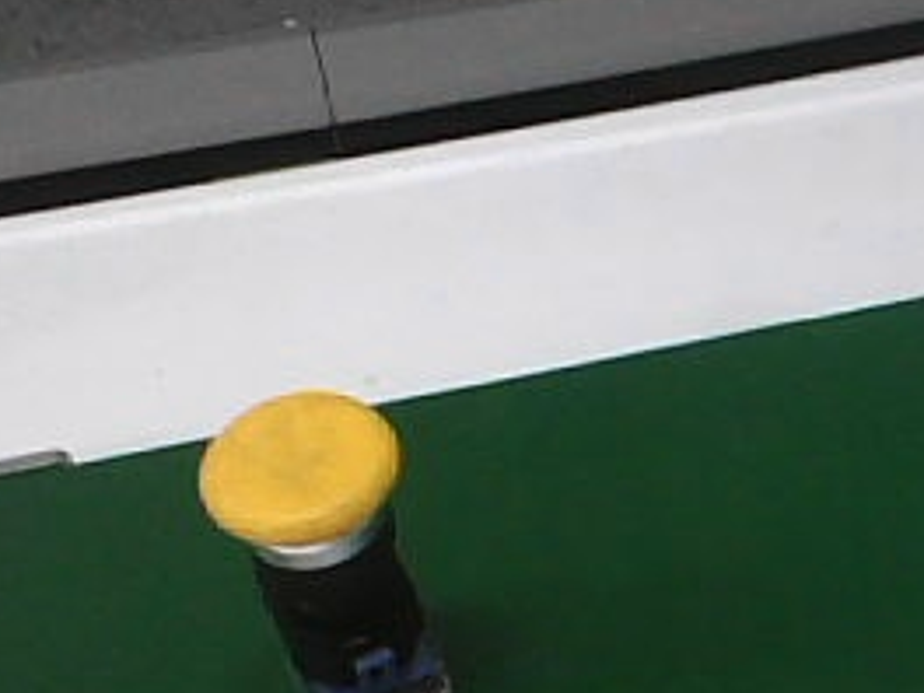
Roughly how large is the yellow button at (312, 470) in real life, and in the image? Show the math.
Physical span ≈ 3.6 cm
Edge pixels: (201, 470), (400, 470)
Apparent span = 400 − 201 = 199 px
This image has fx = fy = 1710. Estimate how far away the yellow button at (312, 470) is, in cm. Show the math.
Depth = focal length × physical span ÷ apparent span = 1710 × 3.6 ÷ 199 = 30.9 cm
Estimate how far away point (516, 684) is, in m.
0.379
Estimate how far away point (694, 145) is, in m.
0.611
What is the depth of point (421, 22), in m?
0.589
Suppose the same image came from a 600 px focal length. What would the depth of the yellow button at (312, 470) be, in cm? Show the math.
Depth = focal length × physical span ÷ apparent span = 600 × 3.6 ÷ 199 = 10.9 cm
